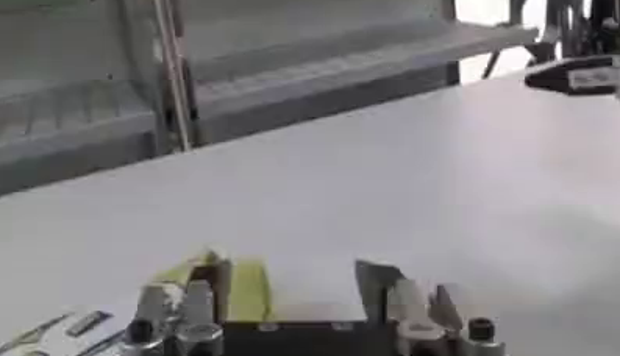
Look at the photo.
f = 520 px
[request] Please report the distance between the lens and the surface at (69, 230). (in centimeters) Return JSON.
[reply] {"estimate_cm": 42.1}
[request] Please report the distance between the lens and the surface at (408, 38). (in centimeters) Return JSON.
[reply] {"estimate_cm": 138.5}
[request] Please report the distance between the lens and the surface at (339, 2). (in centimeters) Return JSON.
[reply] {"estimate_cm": 147.7}
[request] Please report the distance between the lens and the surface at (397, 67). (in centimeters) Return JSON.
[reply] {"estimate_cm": 118.4}
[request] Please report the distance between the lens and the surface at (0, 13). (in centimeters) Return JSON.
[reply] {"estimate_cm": 112.3}
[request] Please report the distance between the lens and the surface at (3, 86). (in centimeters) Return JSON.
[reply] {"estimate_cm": 117.5}
